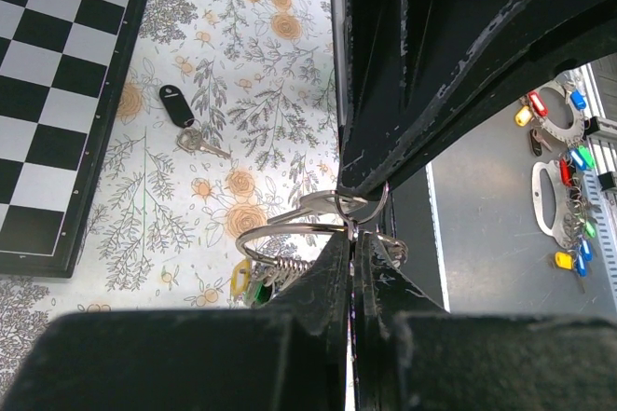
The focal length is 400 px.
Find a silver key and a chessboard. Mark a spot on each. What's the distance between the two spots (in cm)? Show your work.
Silver key: pixel (189, 138), depth ≈ 40.4 cm
Chessboard: pixel (52, 12), depth ≈ 36.1 cm
Gap across the image ≈ 15.3 cm
Depth gap = 40.4 - 36.1 = 4.3 cm
Total distance = √(gap across the image² + depth gap²) = √(15.3² + 4.3²) = 15.9 cm
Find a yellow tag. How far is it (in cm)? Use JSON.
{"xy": [525, 113], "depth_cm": 67.0}
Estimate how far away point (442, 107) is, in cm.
11.8
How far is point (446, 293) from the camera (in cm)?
48.8
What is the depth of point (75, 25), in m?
0.367
